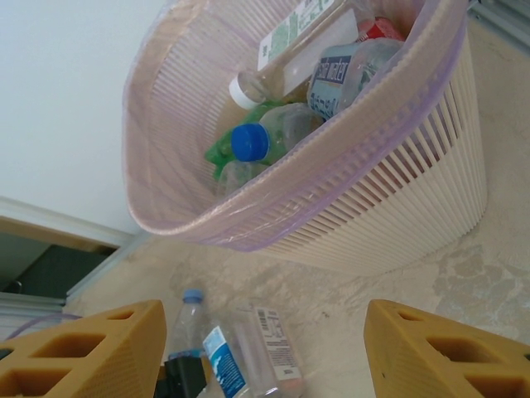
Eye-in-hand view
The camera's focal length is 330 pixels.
Query: Is the bin at (383, 186) closer to the left or right edge of the photo?
Result: Right.
Query: Which direction, right or left, would you tug the bin at (383, 186) to get it farther from the middle of the image?
Result: Right.
